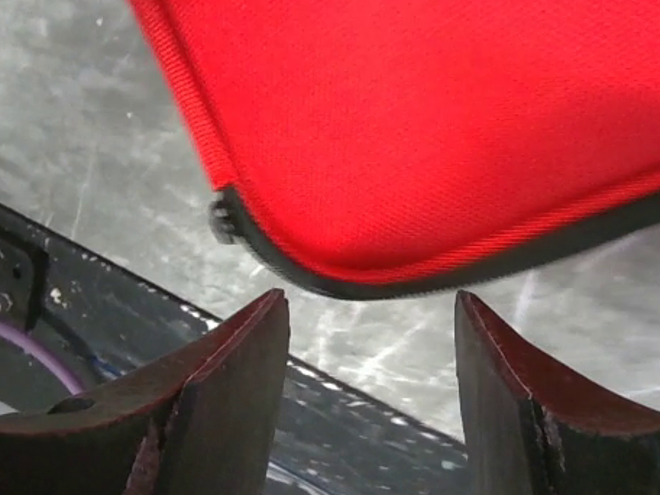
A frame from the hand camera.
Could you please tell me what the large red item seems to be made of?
It seems to be made of woven fabric.
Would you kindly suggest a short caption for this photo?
Red zippered fabric item above gripper fingers
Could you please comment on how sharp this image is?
The image is somewhat soft, with noticeable blur along the dark edge of the red item.
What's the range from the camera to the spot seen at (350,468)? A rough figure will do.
29 centimetres
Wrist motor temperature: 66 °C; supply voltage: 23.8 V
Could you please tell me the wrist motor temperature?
The wrist motor temperature is 66 °C.
